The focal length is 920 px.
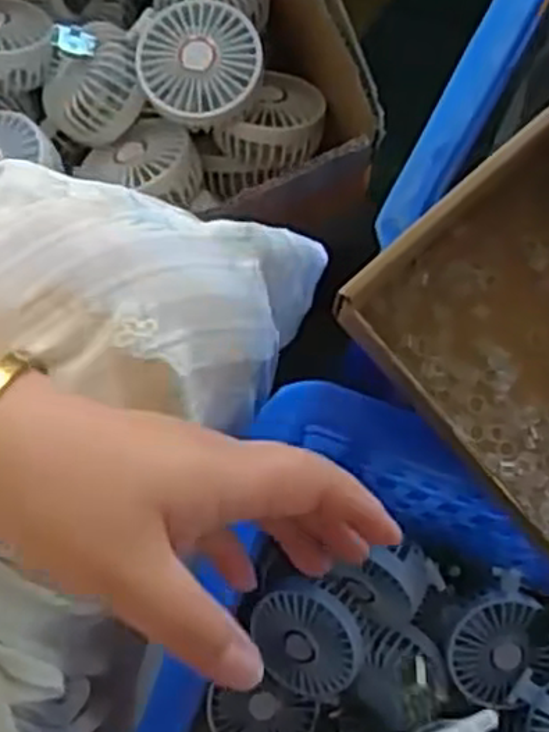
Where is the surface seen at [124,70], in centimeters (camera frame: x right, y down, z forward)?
(-10.7, -21.1, 66.6)

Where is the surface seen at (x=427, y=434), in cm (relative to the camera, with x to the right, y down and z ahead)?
(6.9, 3.1, 40.9)

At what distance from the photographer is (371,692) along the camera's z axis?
697 millimetres

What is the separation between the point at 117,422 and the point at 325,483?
75 mm

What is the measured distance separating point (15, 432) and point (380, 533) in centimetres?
13.2

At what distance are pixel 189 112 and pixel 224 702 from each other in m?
0.442

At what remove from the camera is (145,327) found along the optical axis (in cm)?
37.3

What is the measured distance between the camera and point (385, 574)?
64.9 cm

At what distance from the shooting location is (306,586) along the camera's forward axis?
0.661 m

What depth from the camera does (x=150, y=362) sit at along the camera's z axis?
37.0 cm

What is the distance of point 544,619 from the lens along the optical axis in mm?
669

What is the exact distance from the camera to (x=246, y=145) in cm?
70.3

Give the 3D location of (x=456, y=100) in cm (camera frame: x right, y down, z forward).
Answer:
(8.8, -12.7, 44.3)

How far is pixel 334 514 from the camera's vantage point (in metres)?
0.321

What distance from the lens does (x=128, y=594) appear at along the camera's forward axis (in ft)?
0.932
